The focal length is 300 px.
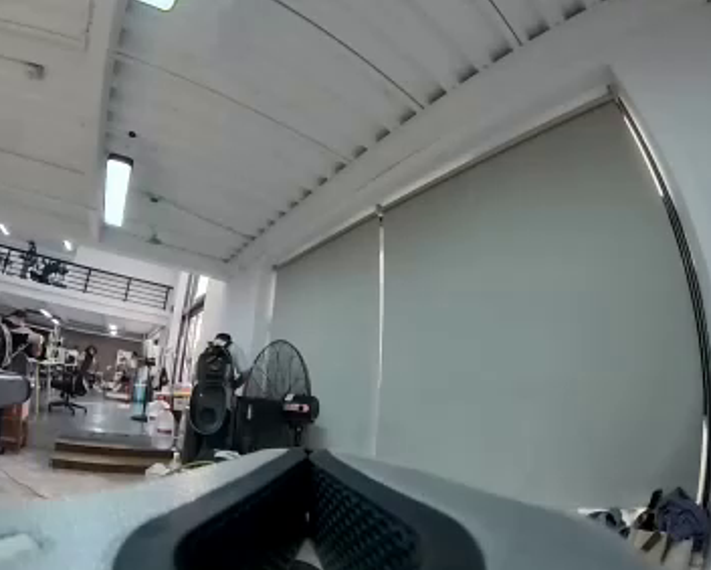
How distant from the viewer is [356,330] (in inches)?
89.63

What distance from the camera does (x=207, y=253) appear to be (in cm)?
387.0

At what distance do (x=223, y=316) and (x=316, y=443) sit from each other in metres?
2.489

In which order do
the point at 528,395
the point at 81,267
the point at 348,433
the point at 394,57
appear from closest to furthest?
the point at 528,395 → the point at 394,57 → the point at 348,433 → the point at 81,267

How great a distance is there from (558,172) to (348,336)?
1.731m

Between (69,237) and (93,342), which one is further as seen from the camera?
(93,342)

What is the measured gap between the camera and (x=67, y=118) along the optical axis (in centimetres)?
152.0

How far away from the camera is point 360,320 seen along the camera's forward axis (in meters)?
2.262

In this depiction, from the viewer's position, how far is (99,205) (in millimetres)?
2403

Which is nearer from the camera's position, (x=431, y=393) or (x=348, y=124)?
(x=431, y=393)

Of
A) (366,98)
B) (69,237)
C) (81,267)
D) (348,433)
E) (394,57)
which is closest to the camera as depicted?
(394,57)

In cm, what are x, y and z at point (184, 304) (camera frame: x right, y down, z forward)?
(-261.9, 28.1, 423.4)

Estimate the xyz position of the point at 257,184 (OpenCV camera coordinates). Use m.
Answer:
(-0.856, -0.902, 2.560)

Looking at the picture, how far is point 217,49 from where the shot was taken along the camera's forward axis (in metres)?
1.354

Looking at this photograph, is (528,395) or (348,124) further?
(348,124)

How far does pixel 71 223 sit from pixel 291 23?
11.740ft

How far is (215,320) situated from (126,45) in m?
3.642

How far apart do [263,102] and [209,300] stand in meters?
3.291

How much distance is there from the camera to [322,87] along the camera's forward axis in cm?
168.7

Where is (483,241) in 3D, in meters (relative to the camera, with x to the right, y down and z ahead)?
(0.726, -0.247, 1.685)

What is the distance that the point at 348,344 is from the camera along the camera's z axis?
2.300 m

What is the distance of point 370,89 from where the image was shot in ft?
5.616

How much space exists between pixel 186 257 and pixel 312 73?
3128mm
